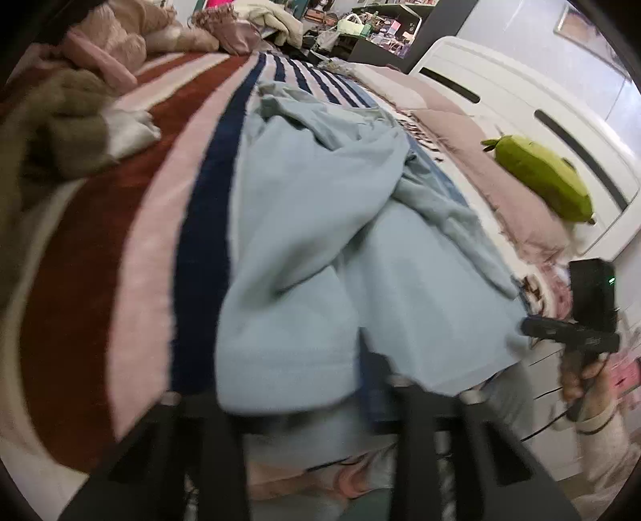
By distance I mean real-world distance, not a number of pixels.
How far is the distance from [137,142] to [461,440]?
28.7 centimetres

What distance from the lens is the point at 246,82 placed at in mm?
410

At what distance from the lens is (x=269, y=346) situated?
101 millimetres

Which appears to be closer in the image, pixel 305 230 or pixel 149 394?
pixel 149 394

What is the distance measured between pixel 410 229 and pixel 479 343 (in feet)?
0.42

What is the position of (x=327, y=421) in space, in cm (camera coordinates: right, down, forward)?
(0.4, 6.8, 9.6)

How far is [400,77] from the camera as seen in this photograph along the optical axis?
0.94 metres

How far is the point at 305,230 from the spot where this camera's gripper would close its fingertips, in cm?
6.1

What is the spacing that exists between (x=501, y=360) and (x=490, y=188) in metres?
0.46

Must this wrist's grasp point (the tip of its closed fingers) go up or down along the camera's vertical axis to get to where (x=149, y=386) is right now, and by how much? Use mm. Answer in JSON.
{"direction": "down", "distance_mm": 18}

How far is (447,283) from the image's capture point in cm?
20.3

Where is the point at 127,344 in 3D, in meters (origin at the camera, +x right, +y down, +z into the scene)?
(-0.093, 0.035, 0.088)

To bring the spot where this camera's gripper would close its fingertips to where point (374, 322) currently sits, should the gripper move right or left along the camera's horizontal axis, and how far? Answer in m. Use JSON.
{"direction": "right", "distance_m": 0.035}

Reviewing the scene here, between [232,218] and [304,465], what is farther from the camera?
[232,218]

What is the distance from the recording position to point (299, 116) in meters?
0.26

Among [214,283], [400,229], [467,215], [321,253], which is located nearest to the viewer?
[214,283]

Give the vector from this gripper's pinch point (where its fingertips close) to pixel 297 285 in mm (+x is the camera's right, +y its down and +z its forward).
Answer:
(-12, -27, 7)

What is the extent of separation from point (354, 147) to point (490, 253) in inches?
8.60

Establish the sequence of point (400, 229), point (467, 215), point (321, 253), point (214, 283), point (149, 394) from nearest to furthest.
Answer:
point (149, 394) < point (214, 283) < point (321, 253) < point (400, 229) < point (467, 215)

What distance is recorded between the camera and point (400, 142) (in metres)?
0.33

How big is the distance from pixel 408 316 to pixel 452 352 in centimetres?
5.2

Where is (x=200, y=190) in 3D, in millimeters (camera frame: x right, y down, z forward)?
(-89, -61, 163)

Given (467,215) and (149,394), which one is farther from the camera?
(467,215)

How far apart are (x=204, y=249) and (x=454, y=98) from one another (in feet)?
4.59

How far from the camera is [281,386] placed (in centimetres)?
8.7

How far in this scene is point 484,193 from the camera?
471mm

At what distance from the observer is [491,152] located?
0.57 metres
